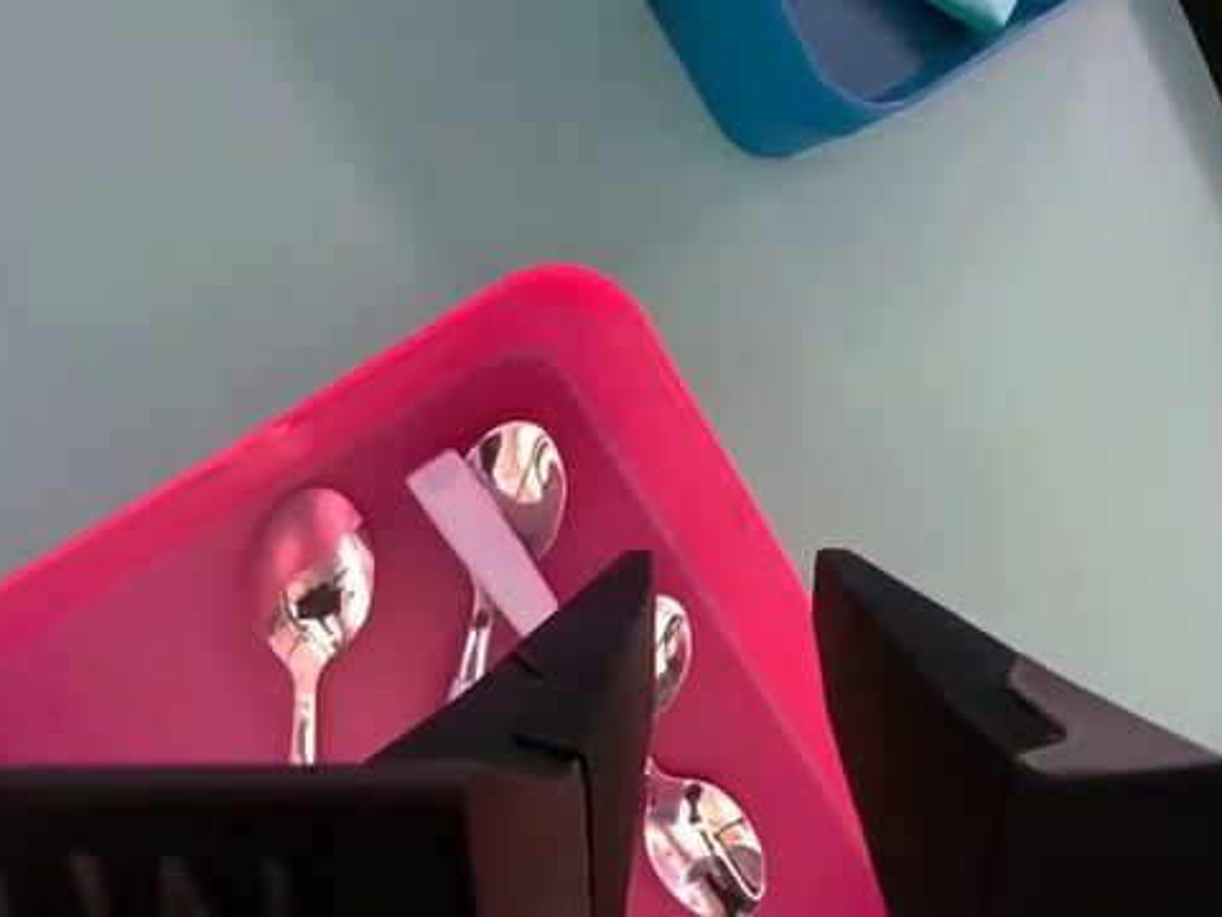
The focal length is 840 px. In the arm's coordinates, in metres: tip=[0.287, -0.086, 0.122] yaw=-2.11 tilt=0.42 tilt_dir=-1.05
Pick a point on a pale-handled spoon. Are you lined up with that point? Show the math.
Pale-handled spoon: at (512, 457)
Where the gripper would land: (614, 536)
Gap right in the picture: about -0.028 m
Gap up in the picture: about 0.022 m
Picture right, in the arm's axes = (cos(yaw), sin(yaw)) = (cos(-2.11), sin(-2.11)) = (-0.513, -0.858)
Picture up, in the arm's axes = (-sin(yaw), cos(yaw)) = (0.858, -0.513)
Move = gap right * picture right + gap up * picture up = -0.028 * (-0.513, -0.858) + 0.022 * (0.858, -0.513) = (0.033, 0.013) m
Goal = tip + move = (0.287, -0.086) + (0.033, 0.013) = (0.320, -0.073) m
Distance to move = sqrt(0.033^2 + 0.013^2) = 0.035 m
Lined up (within 0.02 m)? 0.035 >= 0.02, so no
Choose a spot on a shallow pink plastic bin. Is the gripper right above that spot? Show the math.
Shallow pink plastic bin: at (100, 663)
Where the gripper would land: (614, 536)
Gap right in the picture: about -0.126 m
Gap up in the picture: about -0.029 m
Picture right, in the arm's axes = (cos(yaw), sin(yaw)) = (cos(-2.11), sin(-2.11)) = (-0.513, -0.858)
Picture up, in the arm's axes = (-sin(yaw), cos(yaw)) = (0.858, -0.513)
Move = gap right * picture right + gap up * picture up = -0.126 * (-0.513, -0.858) + (-0.029) * (0.858, -0.513) = (0.040, 0.123) m
Goal = tip + move = (0.287, -0.086) + (0.040, 0.123) = (0.327, 0.037) m
Distance to move = sqrt(0.040^2 + 0.123^2) = 0.129 m
Lined up (within 0.02 m)? 0.129 >= 0.02, so no
